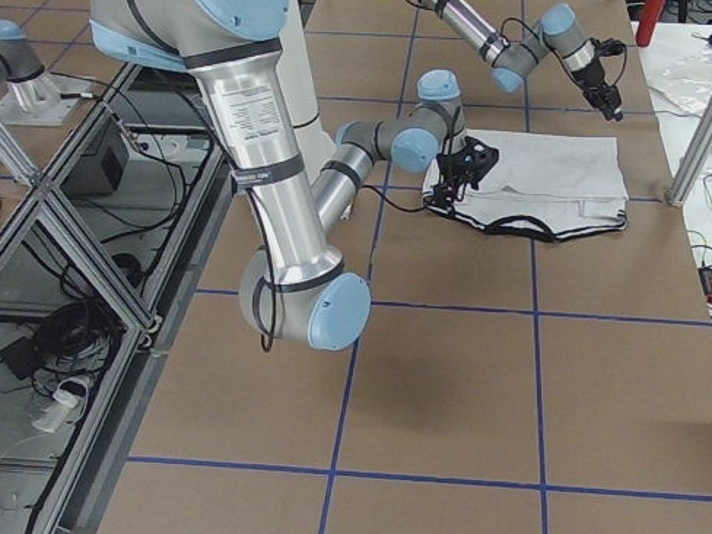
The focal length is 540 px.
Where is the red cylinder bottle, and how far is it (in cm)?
(655, 0), 197.0 cm
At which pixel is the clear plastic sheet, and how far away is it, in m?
(690, 78), 1.970 m
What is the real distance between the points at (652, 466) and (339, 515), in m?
0.597
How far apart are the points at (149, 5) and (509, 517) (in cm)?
91.5
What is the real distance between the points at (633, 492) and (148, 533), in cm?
88.3
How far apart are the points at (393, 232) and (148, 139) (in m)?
2.055
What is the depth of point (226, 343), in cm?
118.8
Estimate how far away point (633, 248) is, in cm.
135.1
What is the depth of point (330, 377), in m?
1.140
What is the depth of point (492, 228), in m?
1.380
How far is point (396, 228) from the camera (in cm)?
138.9
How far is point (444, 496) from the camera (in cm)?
99.5
